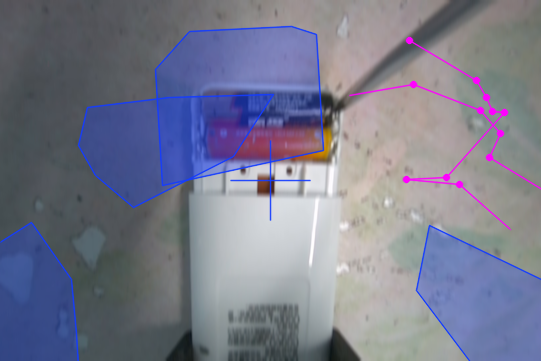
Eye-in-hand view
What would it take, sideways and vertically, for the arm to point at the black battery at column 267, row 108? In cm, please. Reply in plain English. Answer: 0.3 centimetres to the right and 8.3 centimetres up should do it.
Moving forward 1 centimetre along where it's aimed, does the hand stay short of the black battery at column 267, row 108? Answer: Yes
